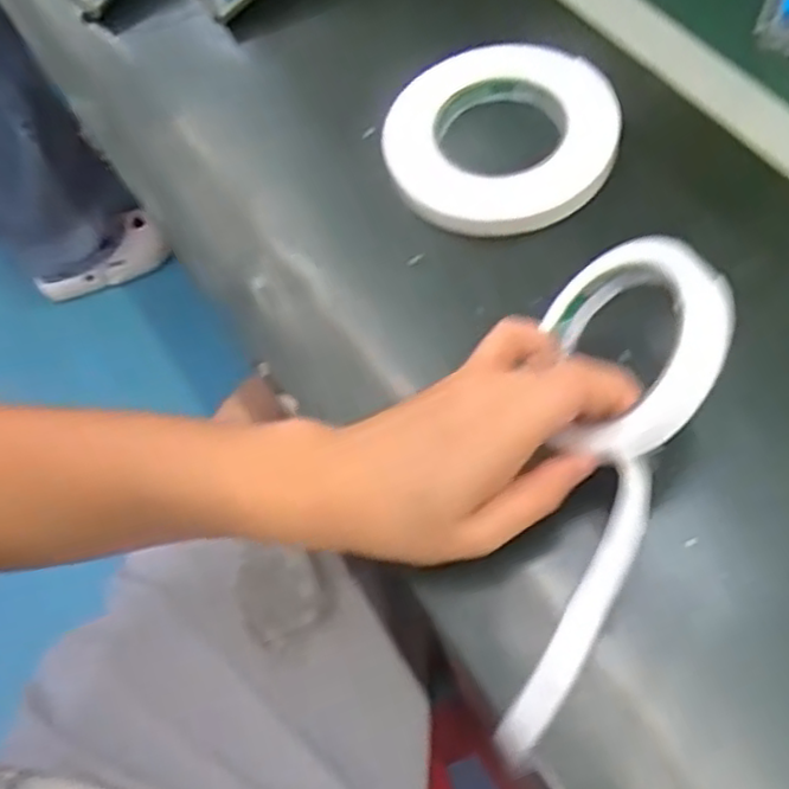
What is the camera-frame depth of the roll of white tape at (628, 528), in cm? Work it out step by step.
Edges: (715, 269), (497, 746)
True size across the view ~ 22.7 cm
Apparent size = sqrt((715 - 497)**2 + (746 - 269)**2) = 524 px
Focal length ~ 760 px
Depth = focal length * true size / apparent size = 760 * 22.7 / 524 = 32.9 cm
